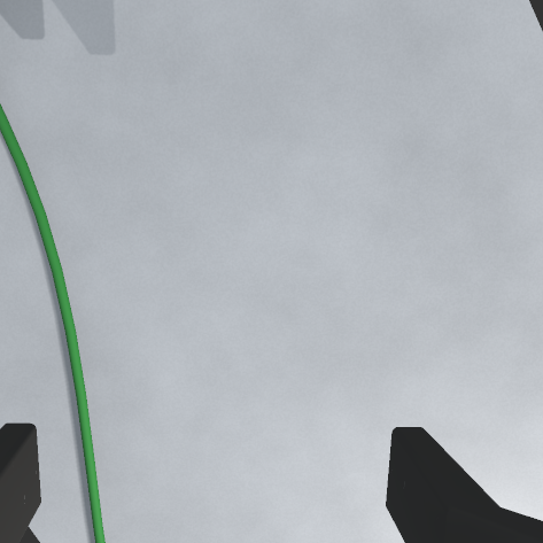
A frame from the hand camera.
Prompt: Between the point at <327, 250> and the point at <485, 21>, which lies closer to the gripper fingers? Answer in JSON.
Response: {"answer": "point at <327, 250>"}

Prompt: How far left/right must the TCP travel to sit in line with the point at <282, 348>, in m? Answer in JSON. Use signs: + is right.
Response: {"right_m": 0.023}

Prompt: wrist cam: the point at <282, 348> above or below the jaws' center line, how far
I need it in m. Answer in JSON. Use signs: + is down.
Response: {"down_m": -0.002}

Prompt: From this vantage point, how far off is the point at <282, 348>, in m? Answer in JSON.
Response: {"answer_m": 0.162}

